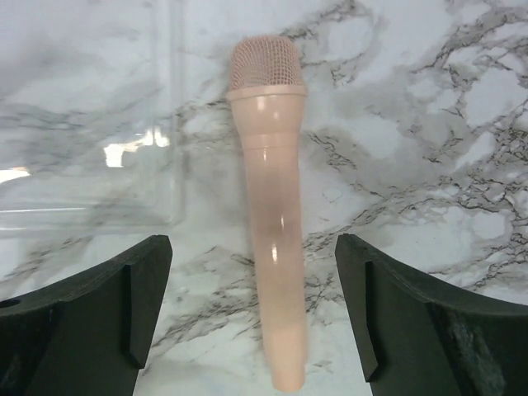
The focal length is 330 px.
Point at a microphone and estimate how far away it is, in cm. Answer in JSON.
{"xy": [266, 96], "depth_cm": 17.9}
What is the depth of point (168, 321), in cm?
23.3
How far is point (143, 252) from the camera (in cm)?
11.7
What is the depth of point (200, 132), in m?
0.221
